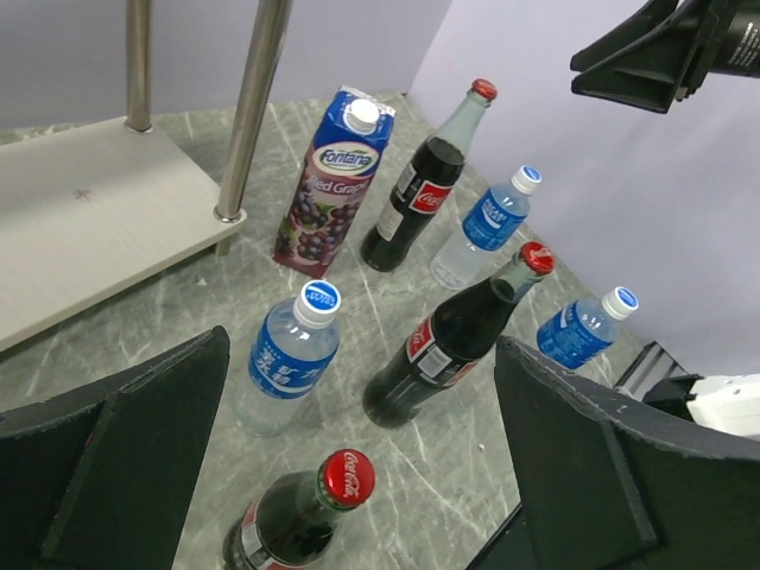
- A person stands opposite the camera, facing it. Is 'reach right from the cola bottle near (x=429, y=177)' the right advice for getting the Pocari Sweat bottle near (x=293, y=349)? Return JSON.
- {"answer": "yes"}
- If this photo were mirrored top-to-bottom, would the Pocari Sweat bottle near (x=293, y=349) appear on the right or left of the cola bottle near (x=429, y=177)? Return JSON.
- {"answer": "left"}
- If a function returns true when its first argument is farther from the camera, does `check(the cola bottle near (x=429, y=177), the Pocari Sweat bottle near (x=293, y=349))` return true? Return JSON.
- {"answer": "yes"}
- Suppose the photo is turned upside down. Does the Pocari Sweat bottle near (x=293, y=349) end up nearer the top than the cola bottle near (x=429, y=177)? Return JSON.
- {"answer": "yes"}
